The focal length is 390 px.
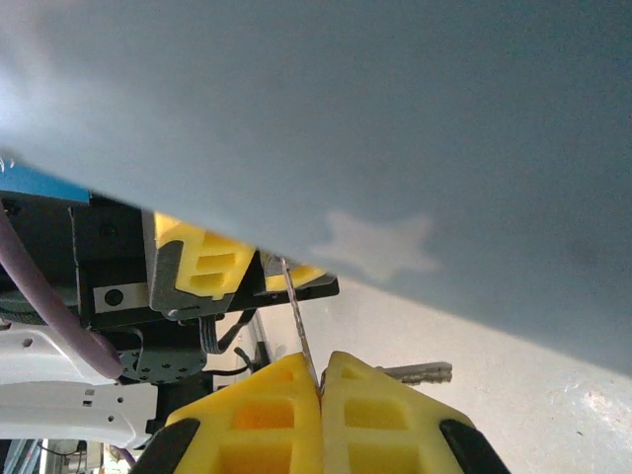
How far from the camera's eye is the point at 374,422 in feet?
0.244

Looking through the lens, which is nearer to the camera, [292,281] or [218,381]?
[292,281]

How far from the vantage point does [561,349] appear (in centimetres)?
11.3

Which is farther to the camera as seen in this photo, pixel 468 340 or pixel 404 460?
pixel 468 340

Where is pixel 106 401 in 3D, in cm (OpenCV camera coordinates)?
(-20.7, 16.4, 38.2)

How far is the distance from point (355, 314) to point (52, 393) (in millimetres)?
303

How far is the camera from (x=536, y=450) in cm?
12.0

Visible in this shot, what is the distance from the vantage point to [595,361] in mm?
103

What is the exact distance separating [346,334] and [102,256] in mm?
178

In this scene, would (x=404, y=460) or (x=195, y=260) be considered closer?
(x=404, y=460)

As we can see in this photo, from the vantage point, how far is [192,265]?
0.101 metres

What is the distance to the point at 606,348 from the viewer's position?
0.101 m

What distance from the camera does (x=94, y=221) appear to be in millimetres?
135

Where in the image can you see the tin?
[395,118]

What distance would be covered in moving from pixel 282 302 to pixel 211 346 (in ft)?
0.183

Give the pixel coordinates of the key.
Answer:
(296, 311)

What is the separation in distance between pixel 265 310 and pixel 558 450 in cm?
47.8

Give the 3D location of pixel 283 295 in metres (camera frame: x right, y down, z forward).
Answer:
(-0.012, 0.022, 0.149)

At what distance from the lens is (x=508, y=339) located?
13.2cm
